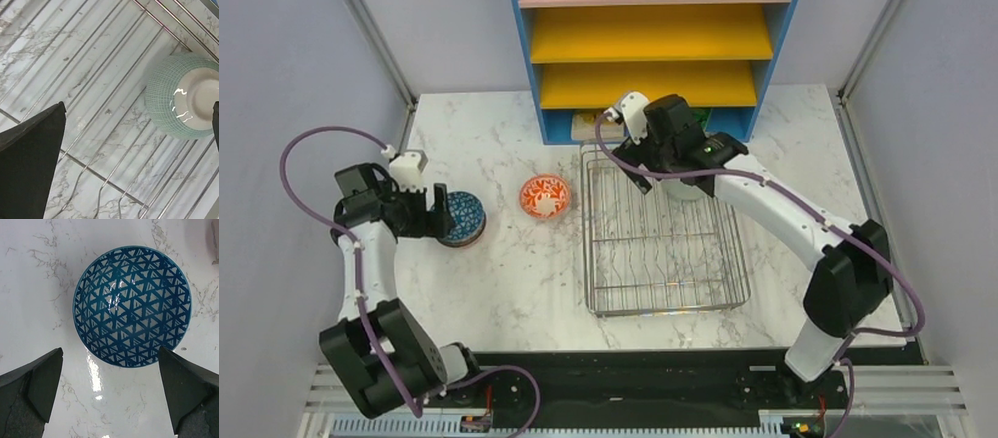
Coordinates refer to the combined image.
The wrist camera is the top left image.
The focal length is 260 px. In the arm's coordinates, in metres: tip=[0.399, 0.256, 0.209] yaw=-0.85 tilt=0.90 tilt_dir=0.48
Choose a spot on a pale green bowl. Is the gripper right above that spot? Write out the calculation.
Pale green bowl: pixel (189, 94)
Spot straight below the gripper: (96, 92)
Error right in the image ~ 0.089 m
Error up in the image ~ 0.000 m
Image right, in the arm's axes = (cos(yaw), sin(yaw)) = (cos(-0.85), sin(-0.85)) = (0.660, -0.751)
Image up, in the arm's axes = (-sin(yaw), cos(yaw)) = (0.751, 0.660)
Move = error right * image right + error up * image up = 0.089 * (0.660, -0.751) + 0.000 * (0.751, 0.660) = (0.059, -0.067) m
Target = tip + move = (0.399, 0.256) + (0.059, -0.067) = (0.458, 0.189) m
Length of the move = sqrt(0.059**2 + (-0.067)**2) = 0.089 m
Lined up (within 0.02 m)? 0.089 >= 0.02, so no
